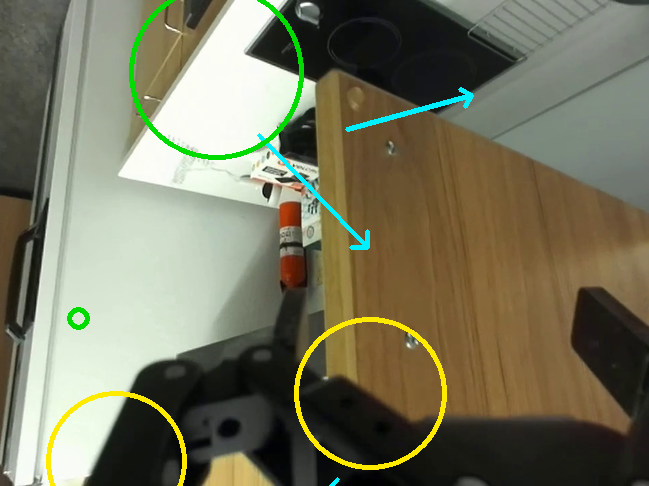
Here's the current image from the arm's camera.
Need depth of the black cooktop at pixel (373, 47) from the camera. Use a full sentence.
The camera is separated from the black cooktop at pixel (373, 47) by 91.5 centimeters.
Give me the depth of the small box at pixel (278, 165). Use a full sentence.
Measured from the camera, the small box at pixel (278, 165) is 121.1 centimeters away.
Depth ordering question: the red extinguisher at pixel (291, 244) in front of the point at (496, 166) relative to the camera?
nope
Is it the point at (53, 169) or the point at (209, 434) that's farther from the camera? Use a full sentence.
Of the point at (53, 169) and the point at (209, 434), the more distant from the viewpoint is the point at (53, 169).
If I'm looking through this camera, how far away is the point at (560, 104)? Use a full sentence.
From the viewpoint of this photo, the point at (560, 104) is 92.4 centimeters away.
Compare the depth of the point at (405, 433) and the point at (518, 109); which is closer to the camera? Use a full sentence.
When the point at (405, 433) and the point at (518, 109) are compared by distance to the camera, the closer is the point at (405, 433).
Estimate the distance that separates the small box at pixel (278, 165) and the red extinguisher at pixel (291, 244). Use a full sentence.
The distance separating the small box at pixel (278, 165) and the red extinguisher at pixel (291, 244) is roughly 31.5 centimeters.
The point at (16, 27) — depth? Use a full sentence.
Along the camera's viewing axis, the point at (16, 27) is 207.8 centimeters out.
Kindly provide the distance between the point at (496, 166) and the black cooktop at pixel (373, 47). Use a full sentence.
Measured in 3D, the distance from the point at (496, 166) to the black cooktop at pixel (373, 47) is 68.2 centimeters.
